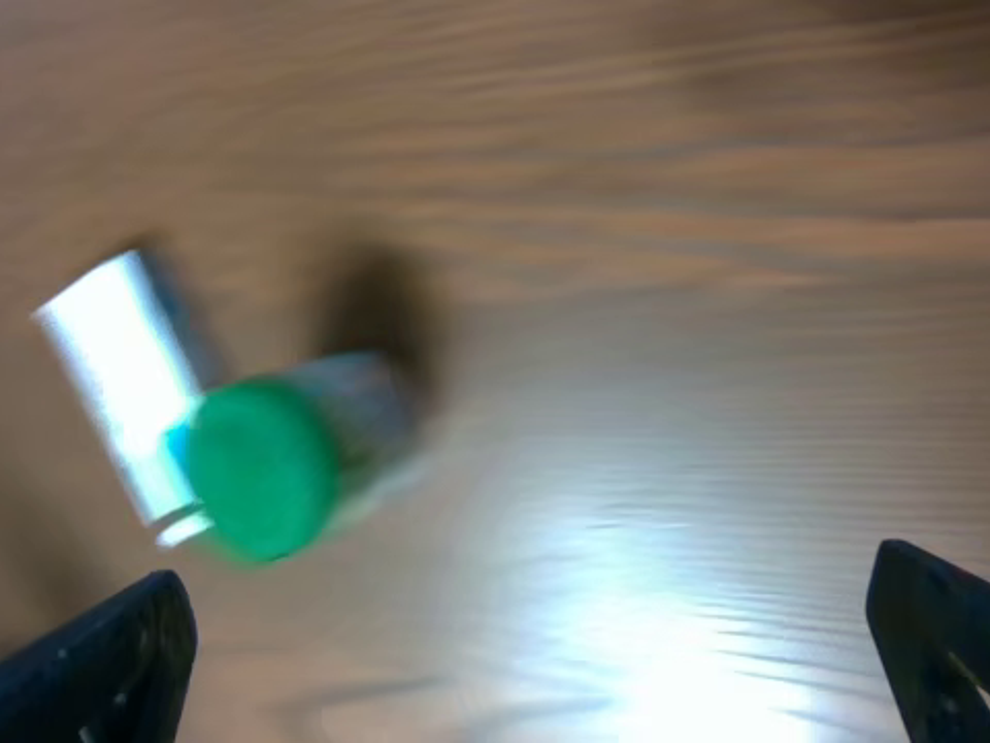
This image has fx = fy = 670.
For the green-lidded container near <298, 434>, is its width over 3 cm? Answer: yes
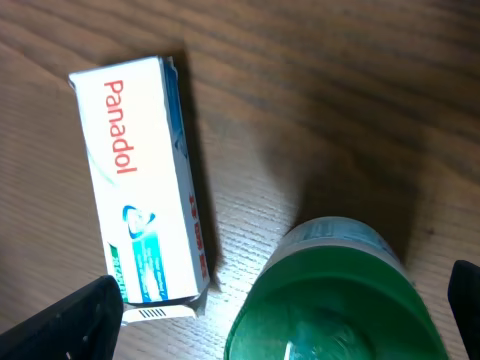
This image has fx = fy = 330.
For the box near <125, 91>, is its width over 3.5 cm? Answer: yes
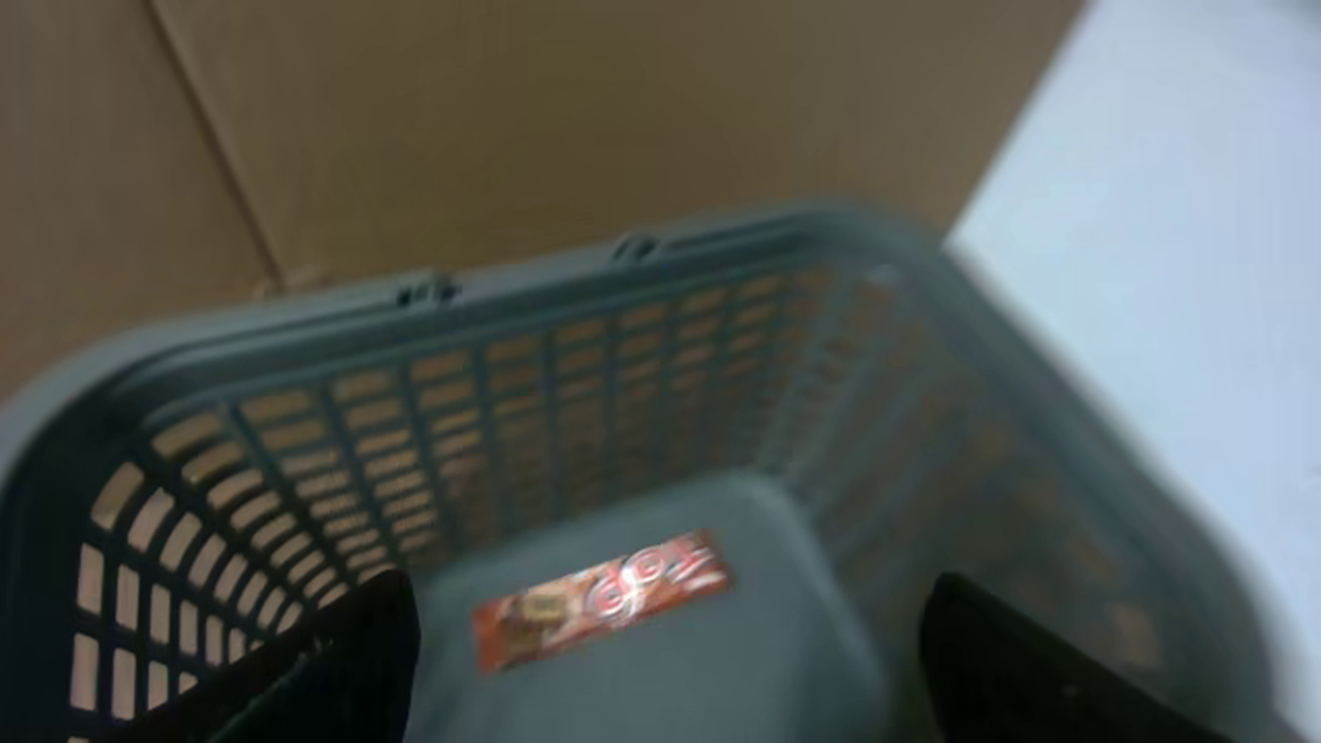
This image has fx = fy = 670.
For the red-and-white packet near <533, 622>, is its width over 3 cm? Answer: yes
